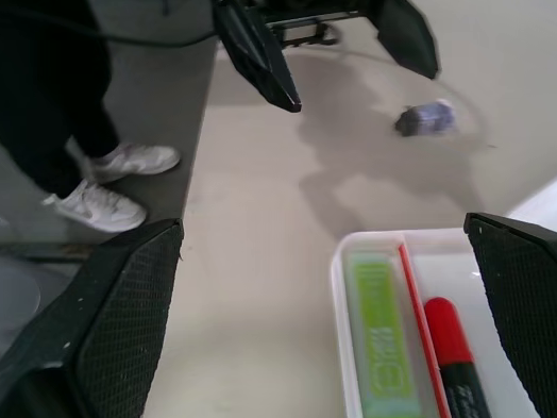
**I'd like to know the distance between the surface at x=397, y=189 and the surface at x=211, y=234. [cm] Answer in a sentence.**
The Euclidean distance from the surface at x=397, y=189 to the surface at x=211, y=234 measures 11.7 cm.

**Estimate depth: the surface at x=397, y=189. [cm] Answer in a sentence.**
The distance from the camera to the surface at x=397, y=189 is 26.0 cm.

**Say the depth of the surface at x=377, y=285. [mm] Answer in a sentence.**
In camera coordinates, the surface at x=377, y=285 has a depth of 201 mm.

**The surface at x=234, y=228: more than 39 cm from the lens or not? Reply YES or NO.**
NO

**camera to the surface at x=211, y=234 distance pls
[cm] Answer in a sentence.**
The surface at x=211, y=234 lies at roughly 24.1 cm from the camera.

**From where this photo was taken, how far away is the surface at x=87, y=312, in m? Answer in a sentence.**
The surface at x=87, y=312 sits 0.062 m from the camera.

